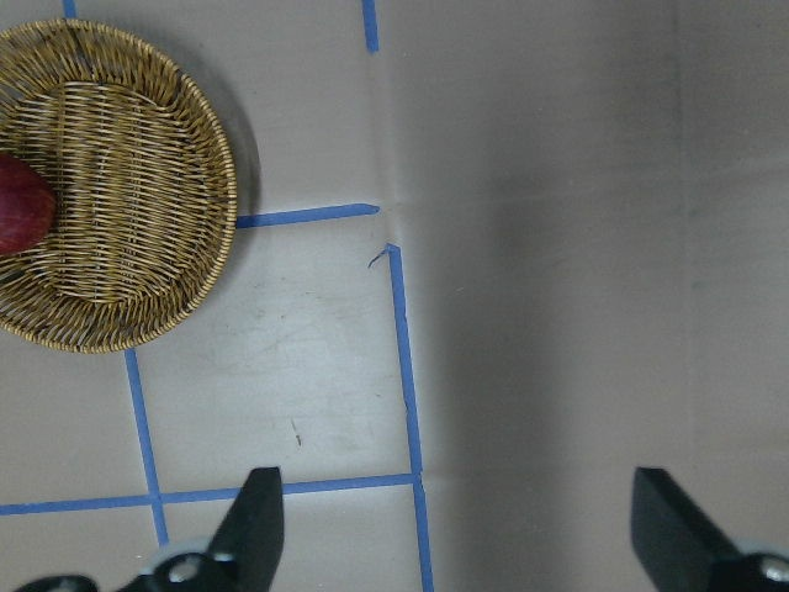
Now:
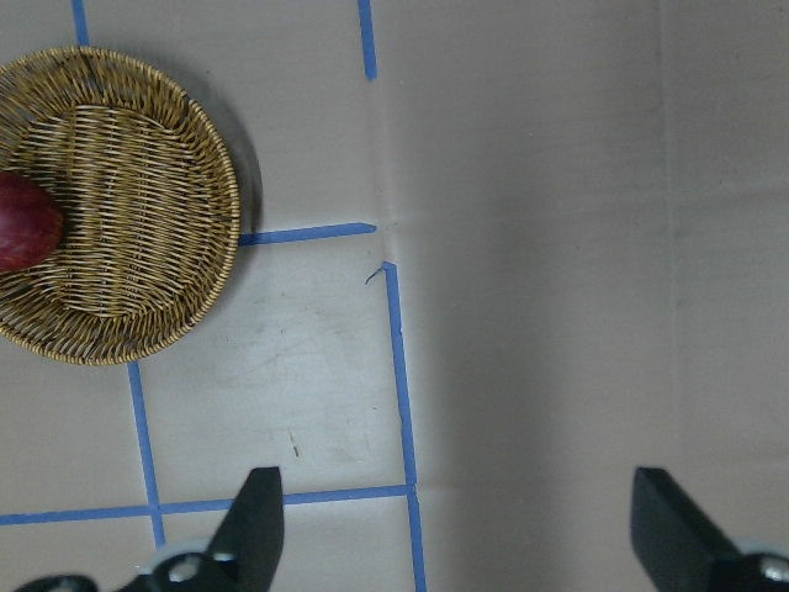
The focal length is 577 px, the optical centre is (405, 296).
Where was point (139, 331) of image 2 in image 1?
[135, 317]
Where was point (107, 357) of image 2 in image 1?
[103, 344]
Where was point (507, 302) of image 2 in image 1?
[515, 286]
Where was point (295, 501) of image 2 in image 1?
[298, 490]
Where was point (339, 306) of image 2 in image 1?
[341, 290]
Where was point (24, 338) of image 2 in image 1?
[16, 325]
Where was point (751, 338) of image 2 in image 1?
[769, 321]
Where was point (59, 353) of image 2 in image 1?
[53, 341]
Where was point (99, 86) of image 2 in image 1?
[87, 62]
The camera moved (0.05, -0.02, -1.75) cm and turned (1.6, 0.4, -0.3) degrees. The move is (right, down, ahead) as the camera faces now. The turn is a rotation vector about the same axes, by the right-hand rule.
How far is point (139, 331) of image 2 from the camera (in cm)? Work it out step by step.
Same point in image 1: (135, 317)
Lens distortion: small
With the camera's turn undone = (135, 317) rotated by (-1.6, -0.4, 0.3) degrees = (130, 332)
Parallax in x = 130 - 139 = -9 px, too small to triangulate
Estimated depth ≈ 48.0 cm
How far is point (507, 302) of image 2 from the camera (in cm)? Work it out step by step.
Same point in image 1: (515, 286)
Lens distortion: small
With the camera's turn undone = (515, 286) rotated by (-1.6, -0.4, 0.3) degrees = (511, 303)
Parallax in x = 511 - 507 = 4 px, too small to triangulate
Estimated depth ≈ 49.4 cm
